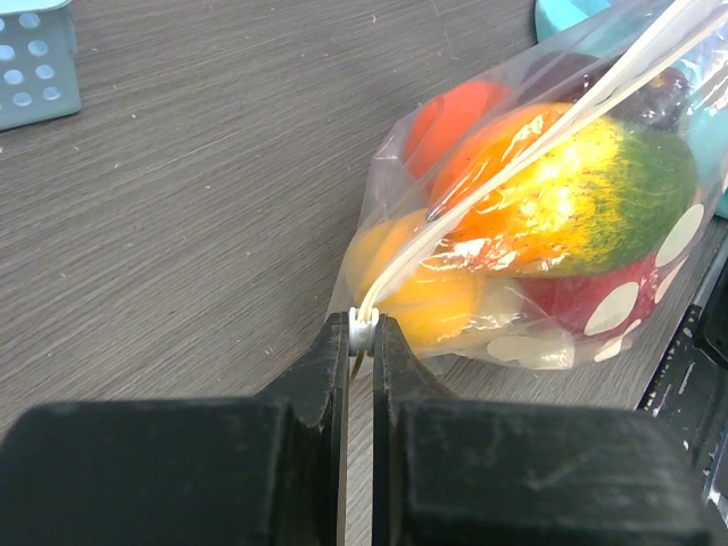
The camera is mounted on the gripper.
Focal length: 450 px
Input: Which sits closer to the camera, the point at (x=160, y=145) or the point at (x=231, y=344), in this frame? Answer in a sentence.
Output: The point at (x=231, y=344) is closer to the camera.
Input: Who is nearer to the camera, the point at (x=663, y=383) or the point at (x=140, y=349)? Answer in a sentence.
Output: It looks like the point at (x=140, y=349) is nearer.
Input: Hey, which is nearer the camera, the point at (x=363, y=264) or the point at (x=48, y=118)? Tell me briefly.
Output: the point at (x=363, y=264)
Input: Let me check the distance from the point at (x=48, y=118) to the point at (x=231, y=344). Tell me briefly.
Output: About 178 millimetres apart.
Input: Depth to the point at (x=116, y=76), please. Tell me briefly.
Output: Somewhere near 301 millimetres.
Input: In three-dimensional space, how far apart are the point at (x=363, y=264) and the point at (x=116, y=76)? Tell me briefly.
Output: Close to 252 millimetres.
